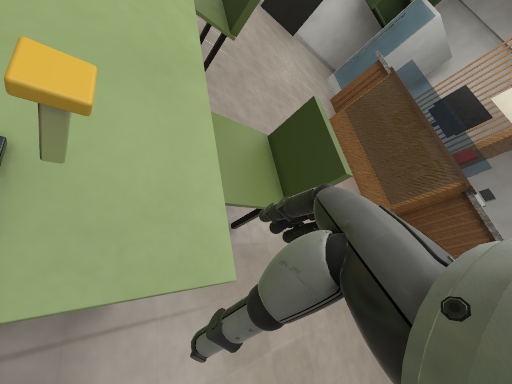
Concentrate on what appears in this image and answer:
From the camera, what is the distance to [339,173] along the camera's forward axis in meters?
0.895

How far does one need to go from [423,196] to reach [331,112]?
220.0cm

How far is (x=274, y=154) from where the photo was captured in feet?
3.937

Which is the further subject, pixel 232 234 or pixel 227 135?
pixel 232 234

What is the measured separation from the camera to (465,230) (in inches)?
105.09

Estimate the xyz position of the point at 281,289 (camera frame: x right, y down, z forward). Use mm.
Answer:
(9, 35, 77)

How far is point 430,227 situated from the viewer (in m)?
2.927

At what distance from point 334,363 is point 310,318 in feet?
1.057

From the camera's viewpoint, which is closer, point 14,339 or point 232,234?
point 14,339

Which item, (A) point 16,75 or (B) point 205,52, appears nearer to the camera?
(A) point 16,75

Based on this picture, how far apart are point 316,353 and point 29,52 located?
1.764 metres

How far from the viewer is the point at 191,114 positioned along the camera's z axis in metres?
0.512

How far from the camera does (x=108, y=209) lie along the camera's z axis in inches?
12.36

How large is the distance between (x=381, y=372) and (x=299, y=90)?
3.499 metres

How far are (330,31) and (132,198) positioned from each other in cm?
606.0

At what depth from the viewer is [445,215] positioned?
9.273ft

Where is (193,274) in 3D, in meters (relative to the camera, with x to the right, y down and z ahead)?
(-0.102, 0.135, 0.353)

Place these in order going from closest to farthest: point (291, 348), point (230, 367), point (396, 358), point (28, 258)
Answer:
point (396, 358) < point (28, 258) < point (230, 367) < point (291, 348)

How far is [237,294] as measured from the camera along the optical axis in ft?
3.957

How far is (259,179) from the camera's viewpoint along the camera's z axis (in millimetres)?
1045

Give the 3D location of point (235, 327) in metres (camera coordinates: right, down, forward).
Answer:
(-0.009, 0.058, 0.092)

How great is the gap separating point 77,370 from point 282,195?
101.0cm

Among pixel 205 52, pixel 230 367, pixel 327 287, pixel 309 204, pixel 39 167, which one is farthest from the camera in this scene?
pixel 205 52
